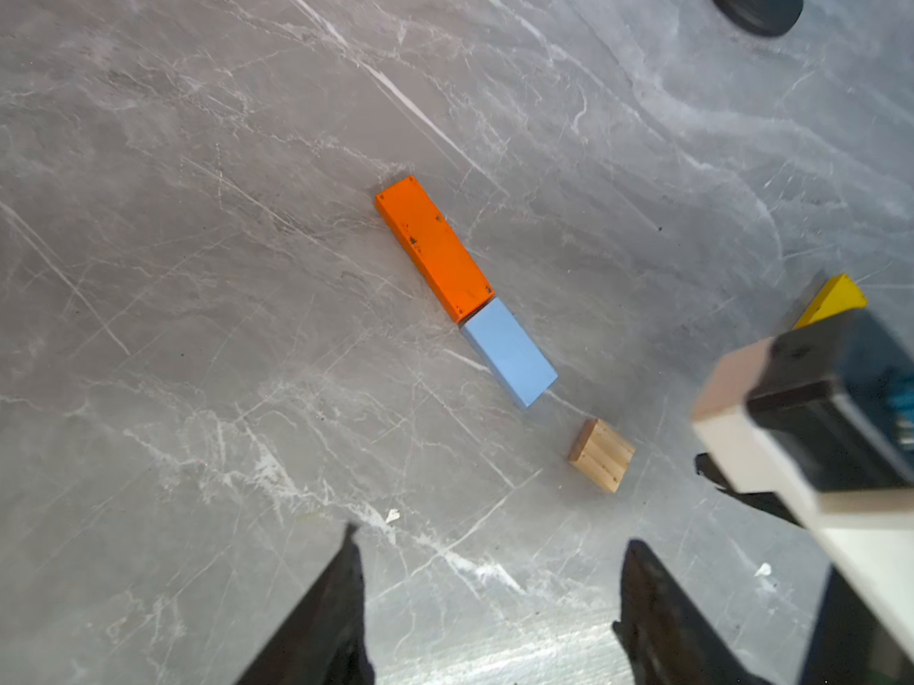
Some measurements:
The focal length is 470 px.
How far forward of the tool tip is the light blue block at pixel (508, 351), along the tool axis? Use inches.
7.1 inches
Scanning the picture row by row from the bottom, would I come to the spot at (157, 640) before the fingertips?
yes
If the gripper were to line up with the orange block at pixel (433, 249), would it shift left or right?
left
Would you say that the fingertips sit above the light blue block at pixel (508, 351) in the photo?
no
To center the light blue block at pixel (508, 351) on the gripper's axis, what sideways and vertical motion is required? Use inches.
0.2 inches right, then 2.6 inches down
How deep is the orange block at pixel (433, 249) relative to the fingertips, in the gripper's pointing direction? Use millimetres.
210 millimetres
